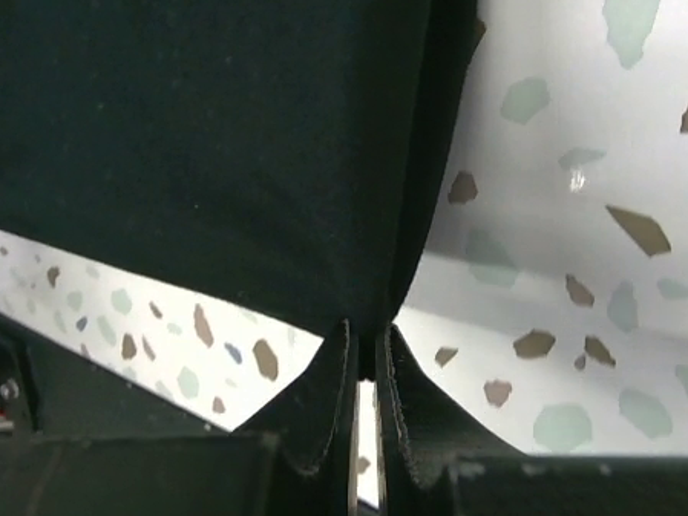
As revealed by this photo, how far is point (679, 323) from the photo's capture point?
149mm

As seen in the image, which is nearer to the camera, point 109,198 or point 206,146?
point 206,146

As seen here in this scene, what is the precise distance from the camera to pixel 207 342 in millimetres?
284

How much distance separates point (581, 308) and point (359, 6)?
0.349 ft

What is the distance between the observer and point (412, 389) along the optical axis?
9.8 centimetres

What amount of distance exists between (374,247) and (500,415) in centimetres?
6.9

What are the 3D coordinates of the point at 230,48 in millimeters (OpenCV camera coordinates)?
(-40, -74, 215)

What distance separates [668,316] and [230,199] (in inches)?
6.14

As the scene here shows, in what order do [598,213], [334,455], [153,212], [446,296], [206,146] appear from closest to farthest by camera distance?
1. [334,455]
2. [598,213]
3. [446,296]
4. [206,146]
5. [153,212]

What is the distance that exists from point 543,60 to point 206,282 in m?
0.17

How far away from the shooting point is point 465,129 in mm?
171

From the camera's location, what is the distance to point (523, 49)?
6.08 inches

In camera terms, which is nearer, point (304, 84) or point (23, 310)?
point (304, 84)

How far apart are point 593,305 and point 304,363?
12.3cm

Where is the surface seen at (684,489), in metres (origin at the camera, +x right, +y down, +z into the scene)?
(0.018, 0.013, 0.031)

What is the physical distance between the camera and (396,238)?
7.21 inches

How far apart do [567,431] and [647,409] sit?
0.085 feet

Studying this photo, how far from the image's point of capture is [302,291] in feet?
0.74

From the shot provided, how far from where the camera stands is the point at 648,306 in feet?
0.50

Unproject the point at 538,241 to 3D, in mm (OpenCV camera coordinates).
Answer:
(55, -5, 167)

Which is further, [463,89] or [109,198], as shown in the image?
[109,198]

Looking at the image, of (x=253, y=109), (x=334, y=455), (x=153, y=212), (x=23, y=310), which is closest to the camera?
(x=334, y=455)

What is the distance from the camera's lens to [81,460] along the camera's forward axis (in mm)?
34
